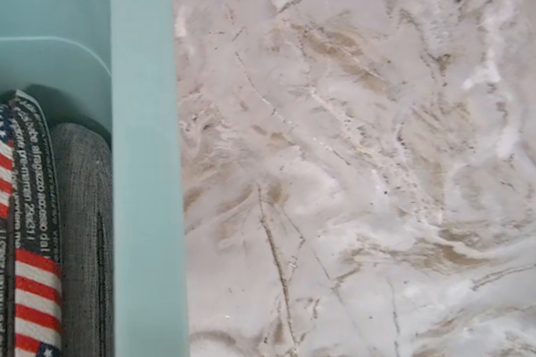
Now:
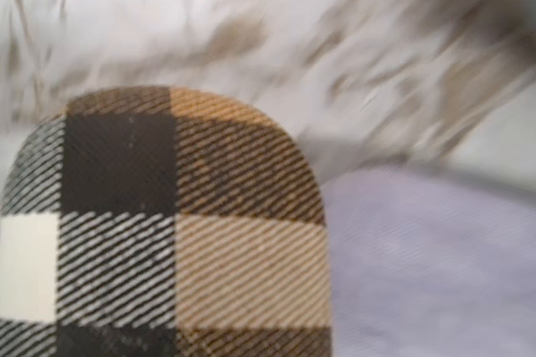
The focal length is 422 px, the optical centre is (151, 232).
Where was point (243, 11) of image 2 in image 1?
[431, 346]
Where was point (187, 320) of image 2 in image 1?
out of view
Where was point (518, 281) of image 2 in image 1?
out of view
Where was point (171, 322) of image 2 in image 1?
out of view
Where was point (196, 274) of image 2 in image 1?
out of view
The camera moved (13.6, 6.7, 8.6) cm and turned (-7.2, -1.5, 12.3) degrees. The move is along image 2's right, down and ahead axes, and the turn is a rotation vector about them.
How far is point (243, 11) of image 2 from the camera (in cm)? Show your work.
Match in image 1: (431, 346)
Lens distortion: small, but non-square pixels can throw off triangulation
Depth by eye ~ 14.8 cm
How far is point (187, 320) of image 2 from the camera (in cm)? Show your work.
Match in image 1: out of view, so can't triangulate
Depth by eye ~ 6.2 cm
